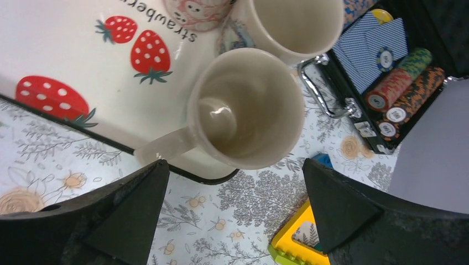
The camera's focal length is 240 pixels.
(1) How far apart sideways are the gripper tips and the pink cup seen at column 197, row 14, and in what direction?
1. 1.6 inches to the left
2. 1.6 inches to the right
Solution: 1. 1.6 inches to the left
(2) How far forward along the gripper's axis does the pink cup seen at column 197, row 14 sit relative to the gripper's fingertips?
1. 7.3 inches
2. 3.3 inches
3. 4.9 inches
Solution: 1. 7.3 inches
